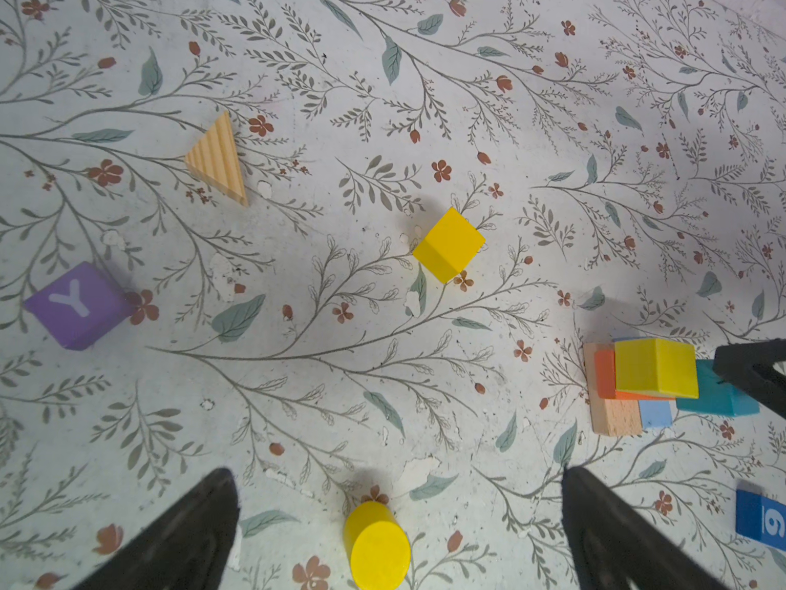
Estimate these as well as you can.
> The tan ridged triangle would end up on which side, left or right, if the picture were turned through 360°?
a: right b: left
b
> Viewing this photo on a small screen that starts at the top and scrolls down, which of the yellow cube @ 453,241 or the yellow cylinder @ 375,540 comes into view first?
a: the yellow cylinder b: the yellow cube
b
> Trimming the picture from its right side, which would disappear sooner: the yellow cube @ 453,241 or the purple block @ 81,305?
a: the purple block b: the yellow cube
b
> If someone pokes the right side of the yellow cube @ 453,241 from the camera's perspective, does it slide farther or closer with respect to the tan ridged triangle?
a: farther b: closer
b
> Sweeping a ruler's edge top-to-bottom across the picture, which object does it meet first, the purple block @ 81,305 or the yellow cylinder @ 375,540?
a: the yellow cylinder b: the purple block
b
